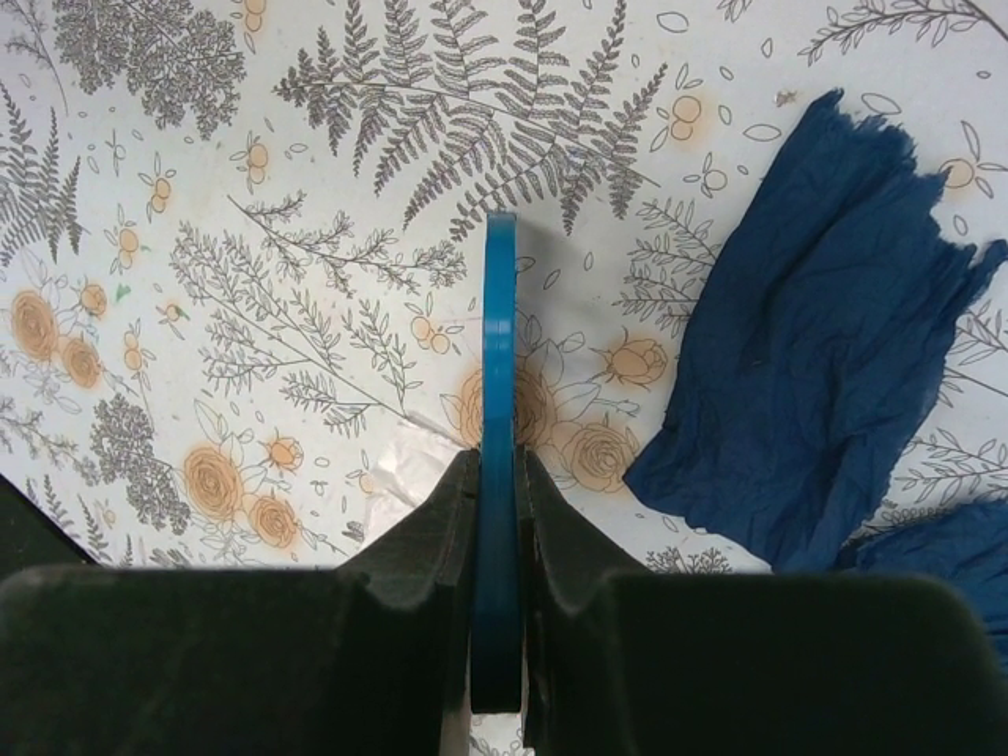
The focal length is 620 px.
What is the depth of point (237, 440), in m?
0.303
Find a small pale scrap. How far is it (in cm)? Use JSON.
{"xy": [410, 457], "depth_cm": 26.5}
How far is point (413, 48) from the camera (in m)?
0.227
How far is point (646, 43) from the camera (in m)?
0.197
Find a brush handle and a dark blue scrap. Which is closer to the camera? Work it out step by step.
Brush handle: pixel (500, 394), depth ≈ 13.4 cm
Dark blue scrap: pixel (819, 378), depth ≈ 18.9 cm
Comparison: 13.4 < 18.9
Closer to the camera: brush handle
